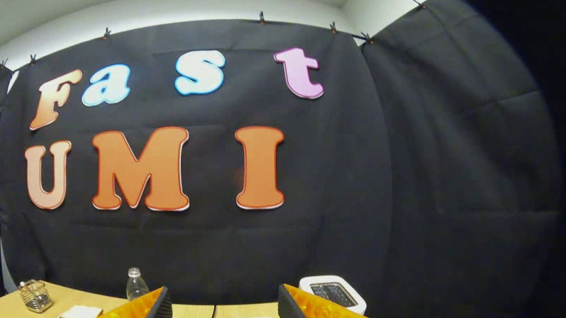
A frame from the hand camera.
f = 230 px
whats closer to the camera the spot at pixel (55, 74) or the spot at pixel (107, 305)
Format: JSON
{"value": "spot at pixel (107, 305)"}
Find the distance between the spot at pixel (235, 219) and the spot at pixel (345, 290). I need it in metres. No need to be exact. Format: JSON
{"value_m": 0.41}
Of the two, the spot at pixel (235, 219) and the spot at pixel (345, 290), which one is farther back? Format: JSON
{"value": "spot at pixel (235, 219)"}
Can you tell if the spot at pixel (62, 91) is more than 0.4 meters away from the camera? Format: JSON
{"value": true}
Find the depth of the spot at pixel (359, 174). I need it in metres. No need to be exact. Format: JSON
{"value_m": 0.82}
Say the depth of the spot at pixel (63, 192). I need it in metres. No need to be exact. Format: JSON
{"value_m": 0.51}
